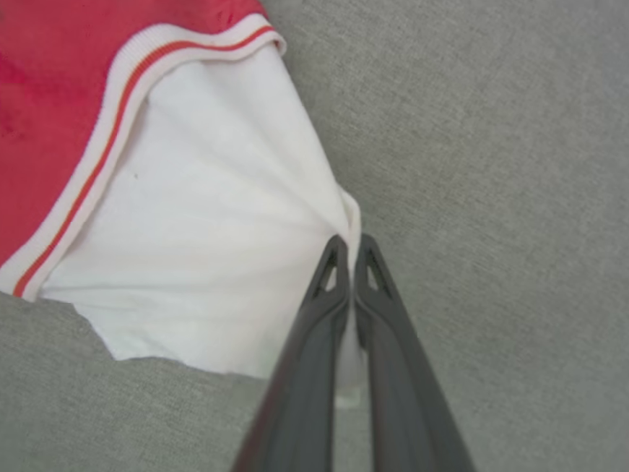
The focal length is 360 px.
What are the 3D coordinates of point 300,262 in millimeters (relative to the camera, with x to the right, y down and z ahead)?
(-5, 10, 135)

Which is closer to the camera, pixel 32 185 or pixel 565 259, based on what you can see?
pixel 32 185

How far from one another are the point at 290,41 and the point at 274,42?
0.059 ft

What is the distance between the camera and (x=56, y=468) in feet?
0.58

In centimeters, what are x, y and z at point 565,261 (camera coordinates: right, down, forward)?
(13.0, 1.3, 17.0)

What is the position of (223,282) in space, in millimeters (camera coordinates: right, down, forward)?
(-36, 18, 144)

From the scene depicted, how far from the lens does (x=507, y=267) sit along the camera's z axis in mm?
168

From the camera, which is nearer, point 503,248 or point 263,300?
point 263,300

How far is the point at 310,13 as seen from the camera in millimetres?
156

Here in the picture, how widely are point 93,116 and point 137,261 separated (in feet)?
0.20

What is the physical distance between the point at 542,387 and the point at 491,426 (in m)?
0.03

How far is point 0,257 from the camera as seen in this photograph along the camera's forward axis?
0.15m

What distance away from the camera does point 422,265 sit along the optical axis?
0.17 meters

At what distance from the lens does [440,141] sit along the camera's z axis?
0.16 m

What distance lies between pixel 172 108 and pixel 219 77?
22 millimetres

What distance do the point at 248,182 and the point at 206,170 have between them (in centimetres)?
1.7

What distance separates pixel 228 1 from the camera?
144 millimetres

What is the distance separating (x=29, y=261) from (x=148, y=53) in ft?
0.32

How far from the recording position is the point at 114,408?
171 mm

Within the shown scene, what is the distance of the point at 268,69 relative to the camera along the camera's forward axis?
0.456ft

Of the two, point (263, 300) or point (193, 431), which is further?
point (193, 431)
